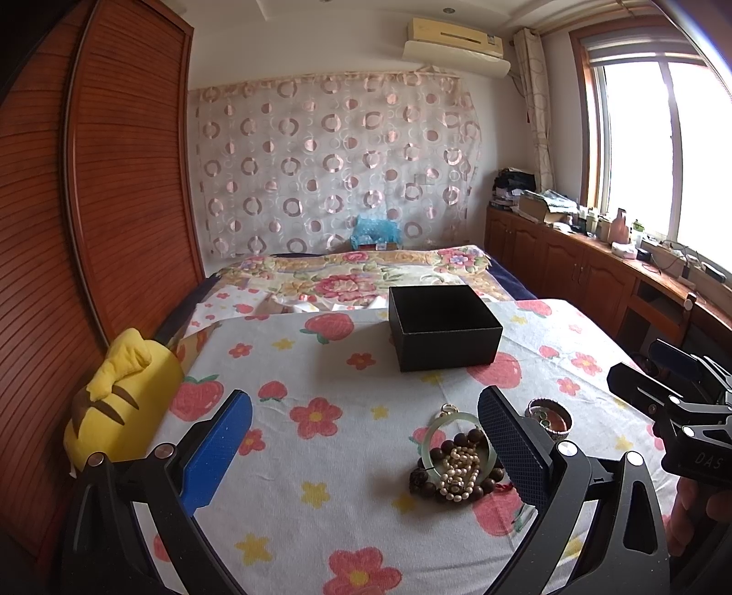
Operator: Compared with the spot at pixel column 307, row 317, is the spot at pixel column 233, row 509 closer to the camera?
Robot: yes
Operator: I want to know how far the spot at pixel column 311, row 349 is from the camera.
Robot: Seen from the camera, the spot at pixel column 311, row 349 lies at a depth of 38.2 cm.
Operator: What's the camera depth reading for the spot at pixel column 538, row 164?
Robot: The spot at pixel column 538, row 164 appears at a camera distance of 169.3 cm.
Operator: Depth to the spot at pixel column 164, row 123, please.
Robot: From the look of it, the spot at pixel column 164, row 123 is 73.6 cm from the camera.
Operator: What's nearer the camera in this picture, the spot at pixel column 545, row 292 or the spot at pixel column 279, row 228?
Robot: Comparing the spot at pixel column 545, row 292 with the spot at pixel column 279, row 228, the nearer to the camera is the spot at pixel column 545, row 292.
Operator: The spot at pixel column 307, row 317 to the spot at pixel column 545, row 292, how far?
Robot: The estimated distance from the spot at pixel column 545, row 292 to the spot at pixel column 307, row 317 is 169.2 cm.
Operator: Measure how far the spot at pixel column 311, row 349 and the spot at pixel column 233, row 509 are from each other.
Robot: Measured in 3D, the distance from the spot at pixel column 311, row 349 to the spot at pixel column 233, row 509 is 24.0 cm.
